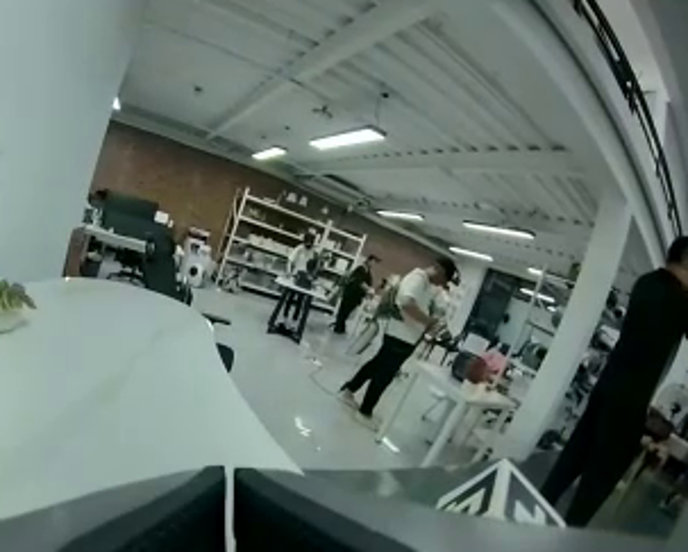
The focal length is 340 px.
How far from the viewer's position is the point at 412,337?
10.543ft

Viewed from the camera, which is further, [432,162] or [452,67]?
[432,162]

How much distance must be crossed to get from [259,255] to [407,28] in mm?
3621

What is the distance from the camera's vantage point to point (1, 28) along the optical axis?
0.877ft

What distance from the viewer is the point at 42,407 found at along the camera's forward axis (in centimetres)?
26.7

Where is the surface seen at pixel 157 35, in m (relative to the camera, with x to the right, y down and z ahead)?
(-1.570, -2.344, 2.554)

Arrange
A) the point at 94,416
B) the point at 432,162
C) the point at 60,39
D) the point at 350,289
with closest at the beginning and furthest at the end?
the point at 94,416
the point at 60,39
the point at 432,162
the point at 350,289

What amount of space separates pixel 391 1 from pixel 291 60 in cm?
130.0

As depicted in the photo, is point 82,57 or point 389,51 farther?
point 389,51

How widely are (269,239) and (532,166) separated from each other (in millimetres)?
3413

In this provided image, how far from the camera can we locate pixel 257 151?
4707 millimetres

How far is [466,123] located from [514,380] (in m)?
2.593

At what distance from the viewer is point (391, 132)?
3944 millimetres

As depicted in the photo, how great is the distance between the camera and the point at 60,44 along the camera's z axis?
50.8 cm

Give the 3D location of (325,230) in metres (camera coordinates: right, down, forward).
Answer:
(-0.247, -0.654, 4.999)

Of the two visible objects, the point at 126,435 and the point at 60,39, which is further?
the point at 60,39

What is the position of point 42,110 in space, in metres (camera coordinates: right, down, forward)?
(-0.650, -0.407, 0.541)

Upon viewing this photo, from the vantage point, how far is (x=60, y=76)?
58.3cm

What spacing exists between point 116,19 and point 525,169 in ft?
11.345

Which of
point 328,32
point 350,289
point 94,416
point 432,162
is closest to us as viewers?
point 94,416

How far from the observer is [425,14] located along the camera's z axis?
1667mm

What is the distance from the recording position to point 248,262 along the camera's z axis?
498.8cm

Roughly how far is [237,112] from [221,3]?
6.834 ft
